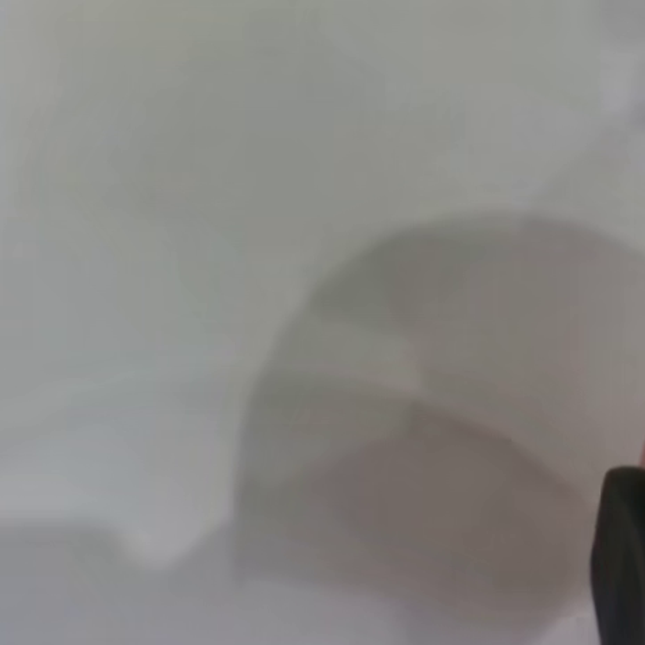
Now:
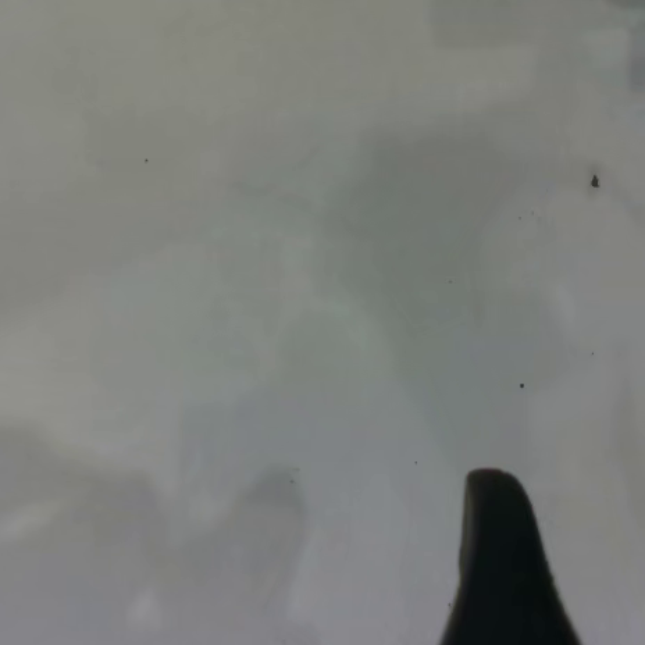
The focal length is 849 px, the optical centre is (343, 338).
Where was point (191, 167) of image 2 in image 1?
[443, 235]
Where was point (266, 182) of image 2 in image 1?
[503, 247]
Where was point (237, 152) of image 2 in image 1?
[479, 221]
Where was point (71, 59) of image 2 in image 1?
[351, 149]
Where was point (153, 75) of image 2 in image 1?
[412, 160]
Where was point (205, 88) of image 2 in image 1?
[452, 169]
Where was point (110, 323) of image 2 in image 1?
[387, 366]
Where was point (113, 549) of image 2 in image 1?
[399, 564]
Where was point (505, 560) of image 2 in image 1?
on the gripper
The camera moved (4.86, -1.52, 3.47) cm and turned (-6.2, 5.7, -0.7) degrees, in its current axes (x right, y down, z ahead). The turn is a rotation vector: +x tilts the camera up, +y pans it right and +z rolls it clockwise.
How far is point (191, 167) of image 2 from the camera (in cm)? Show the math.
Same point in image 1: (443, 235)
Lens distortion: small
With the camera's turn undone = (443, 235) rotated by (6.2, -5.7, 0.7) degrees = (361, 142)
Parallax in x = 361 − 191 = 170 px
Pixels from centre = 361 − 343 = 18 px
Depth = (focal length × move right − pixels from centre × move ahead) / parallax = (849 × 4.86 − 18 × 3.47) / 170 = (4126.14 − 62.46) / 170 = 4063.68 / 170 = 23.9 cm
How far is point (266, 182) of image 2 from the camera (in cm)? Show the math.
Same point in image 1: (503, 247)
Lens distortion: small
With the camera's turn undone = (503, 247) rotated by (6.2, -5.7, 0.7) degrees = (420, 156)
Parallax in x = 420 − 266 = 154 px
Pixels from centre = 420 − 343 = 77 px
Depth = (focal length × move right − pixels from centre × move ahead) / parallax = (849 × 4.86 − 77 × 3.47) / 154 = (4126.14 − 267.19) / 154 = 3858.95 / 154 = 25.1 cm
